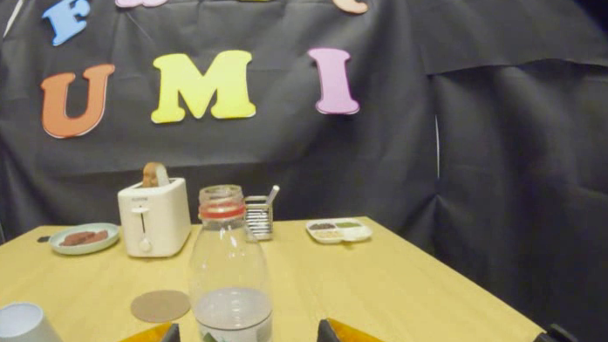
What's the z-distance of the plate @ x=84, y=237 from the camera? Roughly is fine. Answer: Around 52 cm.
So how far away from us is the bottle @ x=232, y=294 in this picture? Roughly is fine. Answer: Around 16 cm.
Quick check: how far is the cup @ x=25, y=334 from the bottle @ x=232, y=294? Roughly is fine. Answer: Around 20 cm.
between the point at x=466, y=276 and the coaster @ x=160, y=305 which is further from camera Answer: The point at x=466, y=276.
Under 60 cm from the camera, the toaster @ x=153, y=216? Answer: Yes.
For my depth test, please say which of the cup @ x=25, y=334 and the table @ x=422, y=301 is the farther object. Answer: The table.
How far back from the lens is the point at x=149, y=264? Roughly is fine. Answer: Around 44 cm.
